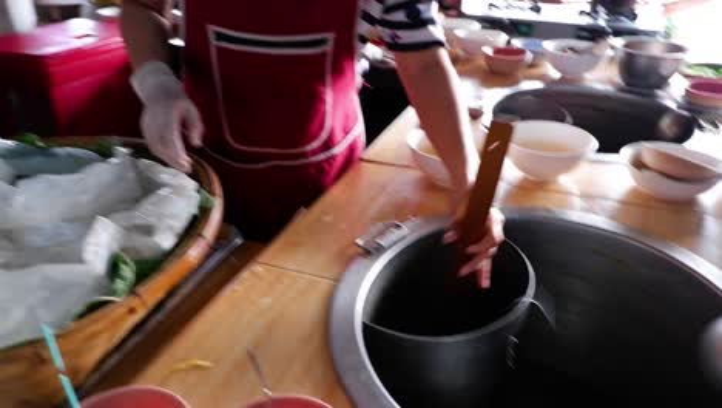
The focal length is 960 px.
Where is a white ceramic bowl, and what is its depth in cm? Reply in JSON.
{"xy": [549, 149], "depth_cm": 188.0}
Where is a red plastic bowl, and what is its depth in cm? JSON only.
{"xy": [506, 59], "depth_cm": 231.4}
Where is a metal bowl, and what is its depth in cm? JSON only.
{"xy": [650, 62], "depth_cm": 221.3}
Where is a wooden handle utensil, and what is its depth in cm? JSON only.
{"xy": [485, 186], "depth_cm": 148.9}
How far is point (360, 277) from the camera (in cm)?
150.1
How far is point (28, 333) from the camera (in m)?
1.268
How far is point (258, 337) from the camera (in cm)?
138.4
